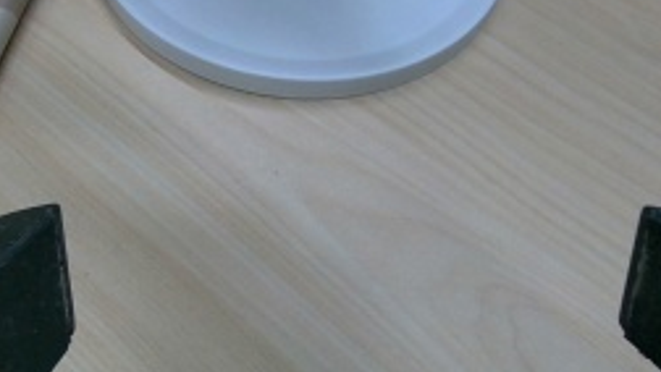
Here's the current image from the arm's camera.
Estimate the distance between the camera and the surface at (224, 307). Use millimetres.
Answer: Approx. 203 mm
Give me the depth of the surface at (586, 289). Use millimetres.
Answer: Approx. 223 mm
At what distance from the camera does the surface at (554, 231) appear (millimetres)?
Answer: Approx. 233 mm
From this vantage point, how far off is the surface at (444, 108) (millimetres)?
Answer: Approx. 254 mm
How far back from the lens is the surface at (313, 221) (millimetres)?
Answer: Approx. 223 mm
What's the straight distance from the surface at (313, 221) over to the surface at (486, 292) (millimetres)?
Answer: Approx. 70 mm
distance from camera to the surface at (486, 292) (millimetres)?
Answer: Approx. 218 mm
